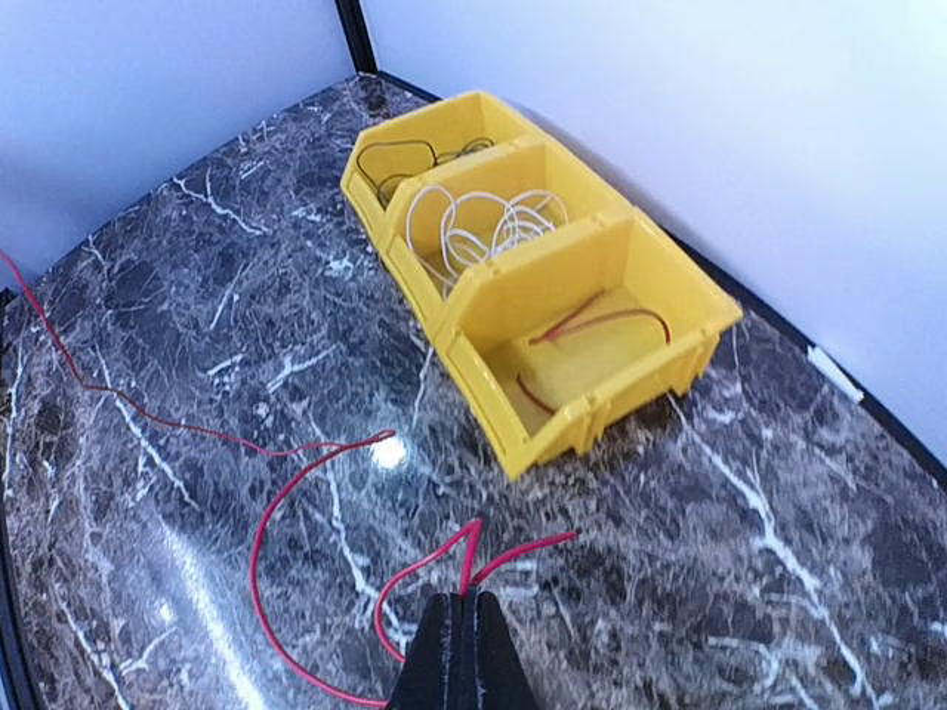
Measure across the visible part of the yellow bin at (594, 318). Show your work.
Real size ≈ 18.0 cm
Edges: (421, 322), (627, 203)
Size in the image = sqrt((627 - 421)^2 + (322 - 203)^2) = 238 px
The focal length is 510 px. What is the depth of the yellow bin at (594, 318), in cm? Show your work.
Depth = focal length * real size / size in the image = 510 * 18.0 / 238 = 38.6 cm
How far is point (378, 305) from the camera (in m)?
0.441
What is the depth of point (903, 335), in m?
0.288
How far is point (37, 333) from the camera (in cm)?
51.4
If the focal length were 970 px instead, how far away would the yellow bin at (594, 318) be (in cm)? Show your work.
Depth = focal length * real size / size in the image = 970 * 18.0 / 238 = 73.4 cm
